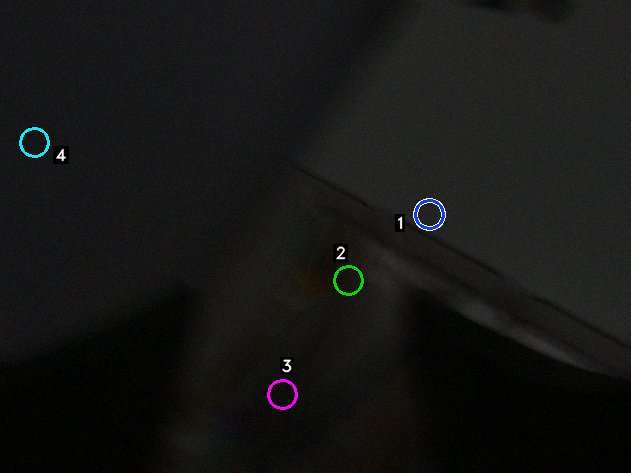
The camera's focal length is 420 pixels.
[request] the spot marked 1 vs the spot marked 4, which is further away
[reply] spot marked 1
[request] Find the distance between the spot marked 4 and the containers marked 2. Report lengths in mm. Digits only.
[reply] 182
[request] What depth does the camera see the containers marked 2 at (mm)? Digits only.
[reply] 238
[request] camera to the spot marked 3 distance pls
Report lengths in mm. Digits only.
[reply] 259
